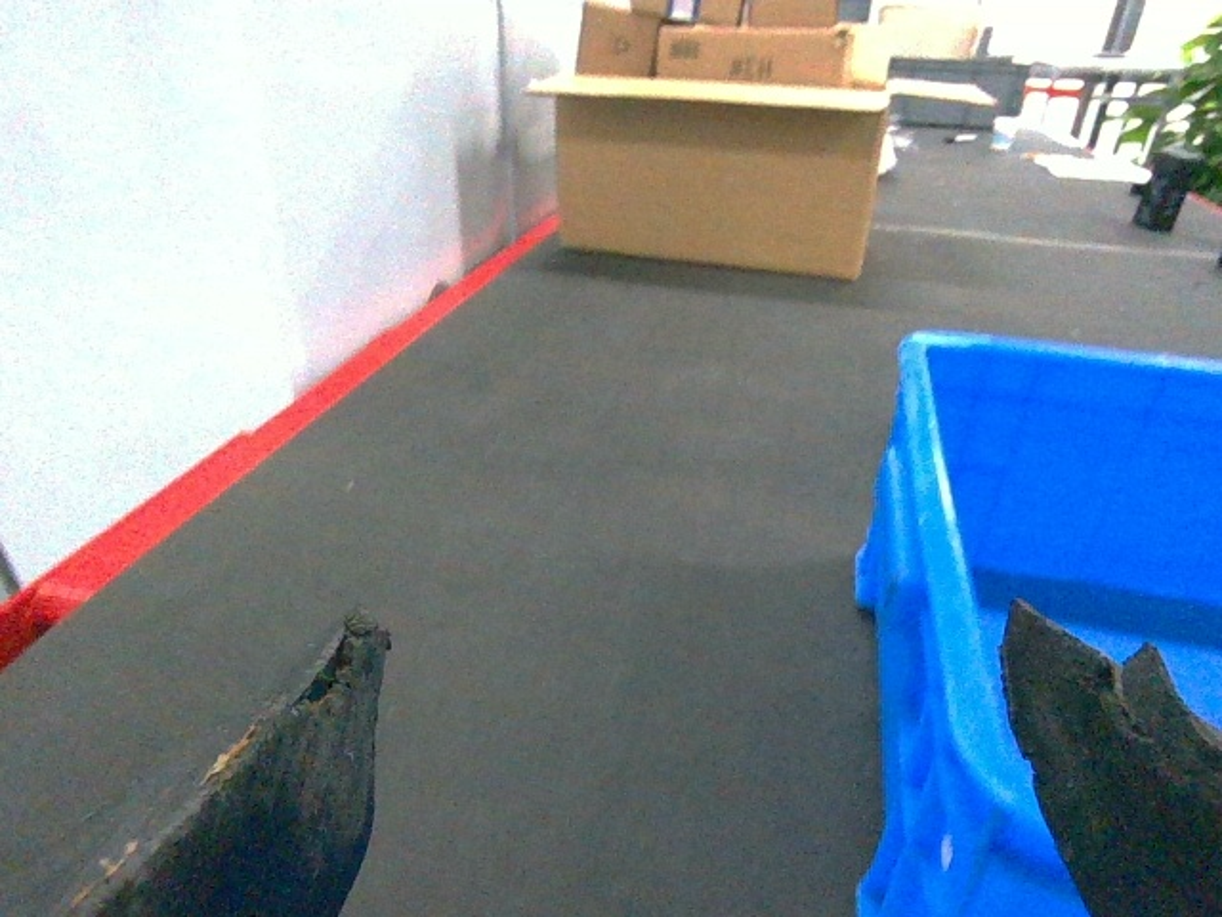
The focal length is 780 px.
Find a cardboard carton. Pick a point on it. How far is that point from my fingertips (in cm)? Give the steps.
Where the fingertips would meet: pixel (695, 650), depth ≈ 10.0 cm
Cardboard carton: pixel (617, 46), depth ≈ 105.2 cm
Ahead = object depth − fingertip depth = 105.2 − 10.0 = 95.2 cm
Right of the fingertips ≈ -2.3 cm
Down from the fingertips ≈ -60.9 cm
Straight-line distance = √(ahead² + right² + down²) = √(95.2² + (-2.3)² + (-60.9)²) = 113.0 cm
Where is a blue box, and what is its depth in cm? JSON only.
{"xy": [1051, 476], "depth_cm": 46.9}
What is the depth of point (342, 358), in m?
0.838
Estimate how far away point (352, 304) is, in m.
0.843
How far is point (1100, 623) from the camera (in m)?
0.476
